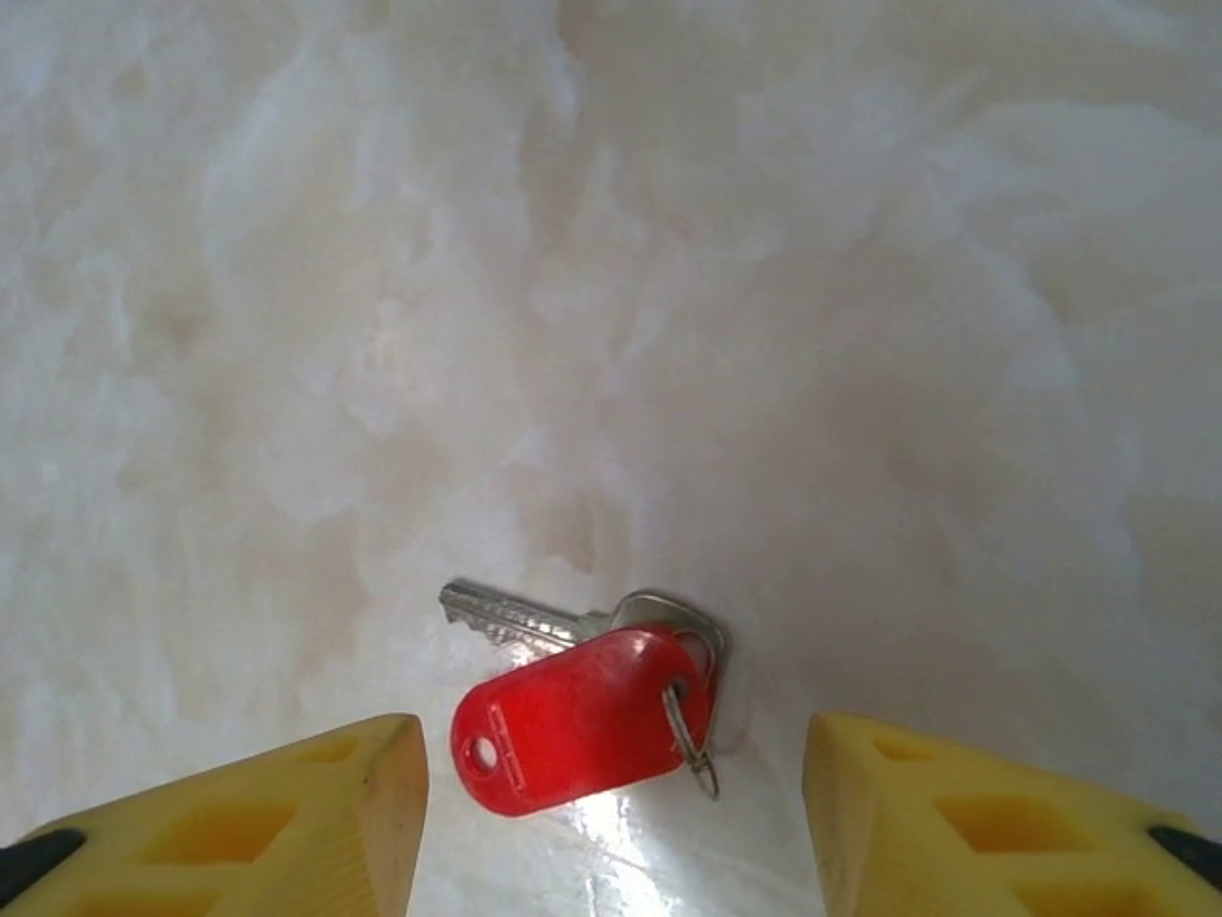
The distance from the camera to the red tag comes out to 5 inches.
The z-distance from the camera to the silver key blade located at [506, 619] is 5 inches.
